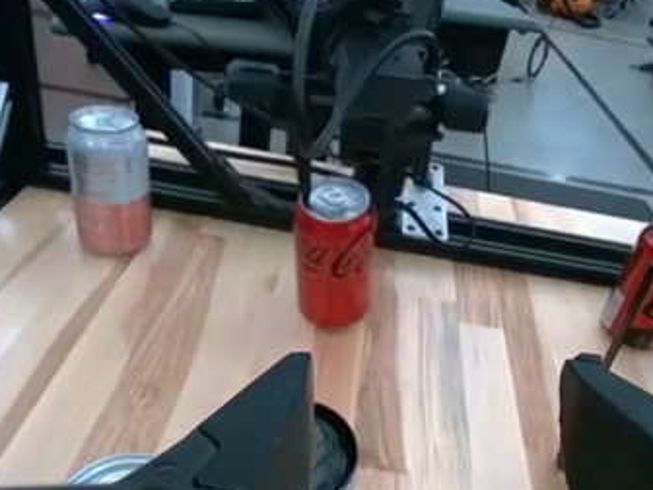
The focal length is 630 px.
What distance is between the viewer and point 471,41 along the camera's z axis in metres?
1.155

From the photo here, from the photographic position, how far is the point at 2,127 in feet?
2.112

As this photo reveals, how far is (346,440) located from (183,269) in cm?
38.2

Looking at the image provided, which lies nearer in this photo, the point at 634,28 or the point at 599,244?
the point at 599,244

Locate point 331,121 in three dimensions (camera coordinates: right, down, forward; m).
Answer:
(0.005, -0.084, 0.439)

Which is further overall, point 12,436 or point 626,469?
point 12,436

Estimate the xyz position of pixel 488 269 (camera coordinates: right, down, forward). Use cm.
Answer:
(17.8, 2.7, 67.6)

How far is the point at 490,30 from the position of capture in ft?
3.745

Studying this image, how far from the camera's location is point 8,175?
684mm

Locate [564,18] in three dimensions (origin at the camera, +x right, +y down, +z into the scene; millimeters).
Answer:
(2105, -1998, 5474)

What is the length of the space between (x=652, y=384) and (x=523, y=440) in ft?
0.542

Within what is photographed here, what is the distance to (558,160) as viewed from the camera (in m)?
3.136

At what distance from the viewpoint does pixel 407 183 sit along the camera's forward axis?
2.390ft

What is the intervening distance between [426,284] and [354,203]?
0.557 ft

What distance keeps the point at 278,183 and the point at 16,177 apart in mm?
272

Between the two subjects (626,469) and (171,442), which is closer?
(626,469)

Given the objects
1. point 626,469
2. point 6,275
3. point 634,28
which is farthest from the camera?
point 634,28

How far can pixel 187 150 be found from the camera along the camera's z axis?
2.134ft

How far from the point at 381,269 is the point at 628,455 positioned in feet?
1.881

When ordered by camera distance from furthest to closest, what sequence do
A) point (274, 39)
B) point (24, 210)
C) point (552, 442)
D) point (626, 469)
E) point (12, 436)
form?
point (274, 39) → point (24, 210) → point (552, 442) → point (12, 436) → point (626, 469)

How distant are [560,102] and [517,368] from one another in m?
3.839

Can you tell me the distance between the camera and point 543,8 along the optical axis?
541.3 cm

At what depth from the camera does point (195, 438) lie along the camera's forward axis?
7.3 centimetres
